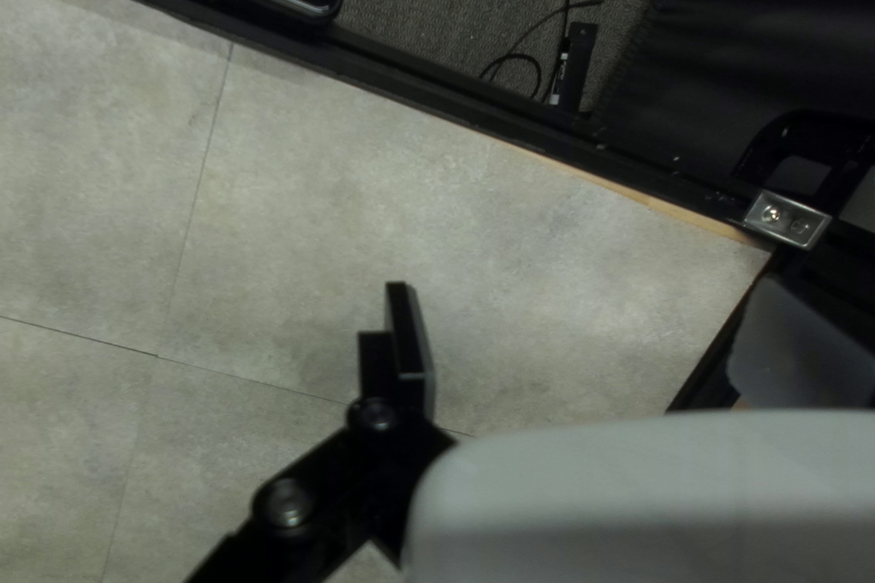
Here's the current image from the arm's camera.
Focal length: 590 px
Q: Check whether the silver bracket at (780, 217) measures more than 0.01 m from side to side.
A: Yes.
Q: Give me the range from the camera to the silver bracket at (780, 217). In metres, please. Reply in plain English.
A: From where the picture was taken, the silver bracket at (780, 217) is about 0.304 m away.
